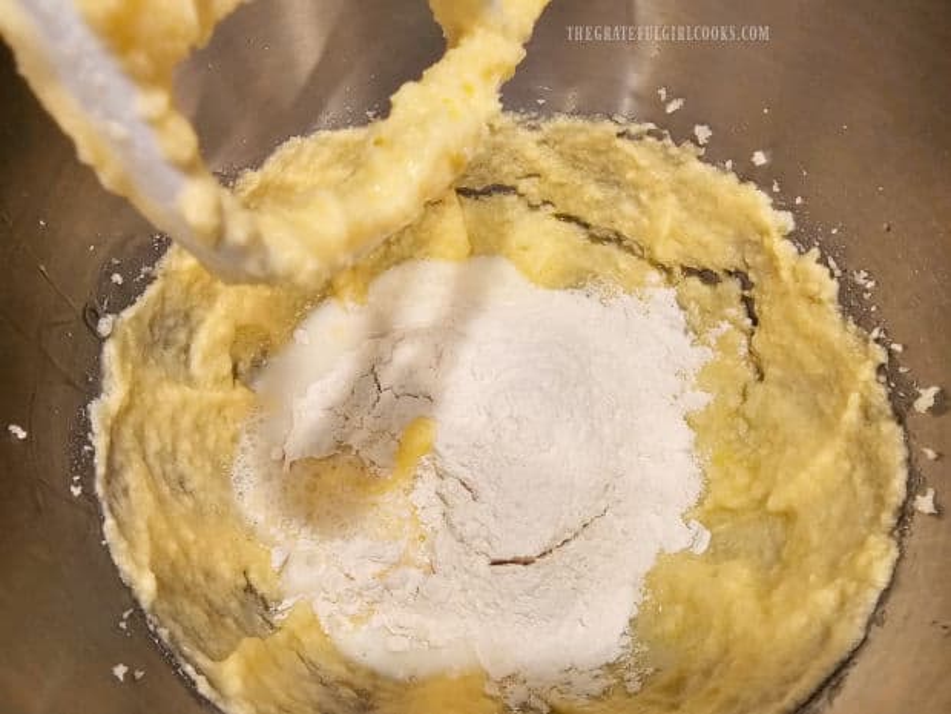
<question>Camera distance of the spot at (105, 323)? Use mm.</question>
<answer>Roughly 311 mm.</answer>
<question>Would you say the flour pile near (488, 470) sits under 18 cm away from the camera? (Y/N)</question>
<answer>N.</answer>
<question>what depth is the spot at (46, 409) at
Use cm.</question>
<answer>Roughly 29.7 cm.</answer>
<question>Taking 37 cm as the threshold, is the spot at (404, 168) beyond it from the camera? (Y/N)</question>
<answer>N.</answer>
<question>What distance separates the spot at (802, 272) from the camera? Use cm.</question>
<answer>Roughly 32.2 cm.</answer>
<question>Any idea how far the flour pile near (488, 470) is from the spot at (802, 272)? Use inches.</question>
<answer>Roughly 3.3 in.</answer>
